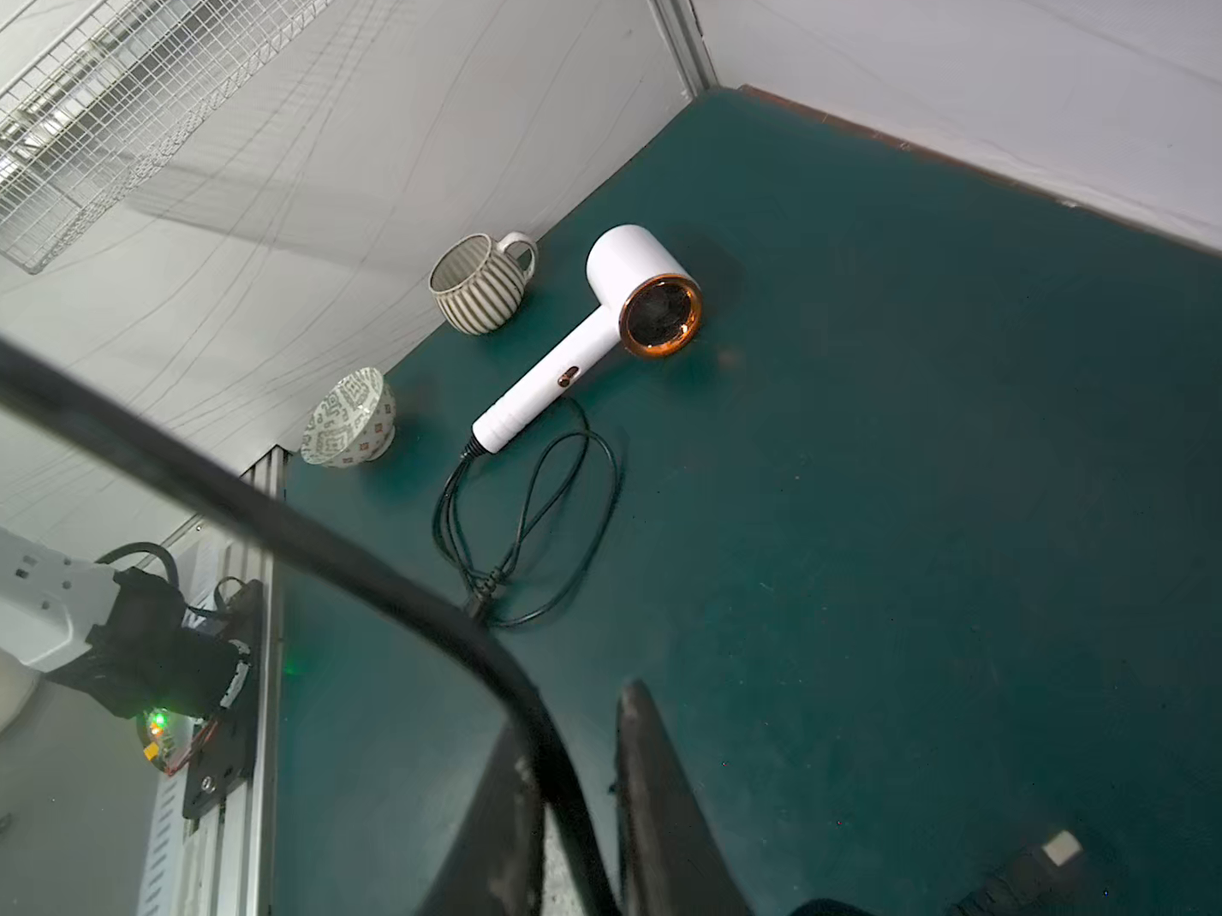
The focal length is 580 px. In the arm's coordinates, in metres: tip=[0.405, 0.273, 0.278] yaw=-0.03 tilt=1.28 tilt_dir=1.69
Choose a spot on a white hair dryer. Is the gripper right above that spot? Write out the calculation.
White hair dryer: at (648, 317)
Where the gripper would land: (574, 722)
Error right in the image ≈ -0.041 m (as if seen from straight overhead; perspective puts the point's pixel right of the landing spot)
Error up in the image ≈ 0.374 m
Image right, in the arm's axes = (cos(yaw), sin(yaw)) = (cos(-0.03), sin(-0.03)) = (1.000, -0.030)
Image up, in the arm's axes = (-sin(yaw), cos(yaw)) = (0.030, 1.000)
Move = error right * image right + error up * image up = -0.041 * (1.000, -0.030) + 0.374 * (0.030, 1.000) = (-0.030, 0.375) m
Target = tip + move = (0.405, 0.273) + (-0.030, 0.375) = (0.375, 0.648) m
Distance to move = sqrt((-0.030)^2 + 0.375^2) = 0.376 m
Lined up (within 0.02 m)? 0.376 >= 0.02, so no
